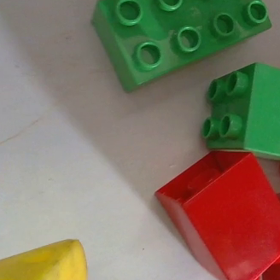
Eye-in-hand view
Is the red block at (227, 218) leftward or rightward of the gripper?
right
Work out how far the red block at (227, 218) is from the camera's viewpoint. I need it in meters.
0.112
Along the approach axis, how far is the tilted green cube at (274, 110) ahead of the jaws, in meters?
0.043
Could you work out how far sideways the hand needs to shift to line up with the tilted green cube at (274, 110), in meters?
0.029 right
